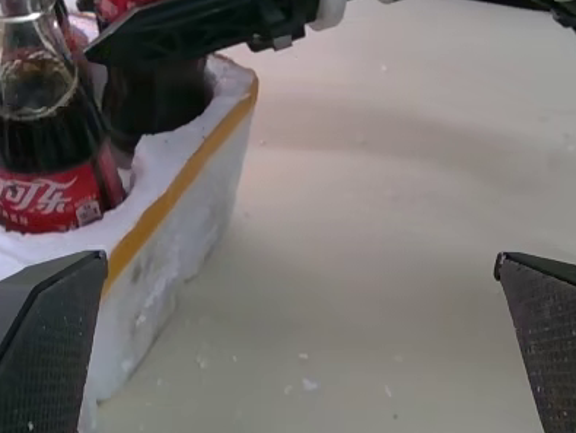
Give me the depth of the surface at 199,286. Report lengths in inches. About 12.8in from the camera.
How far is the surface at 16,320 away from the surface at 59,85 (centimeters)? That's roughly 15.8cm.
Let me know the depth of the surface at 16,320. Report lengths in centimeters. Depth: 6.8cm.
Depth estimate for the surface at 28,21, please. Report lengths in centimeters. It's 18.8cm away.
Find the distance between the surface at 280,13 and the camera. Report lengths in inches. Its depth is about 9.7in.
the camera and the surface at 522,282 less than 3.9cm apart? No
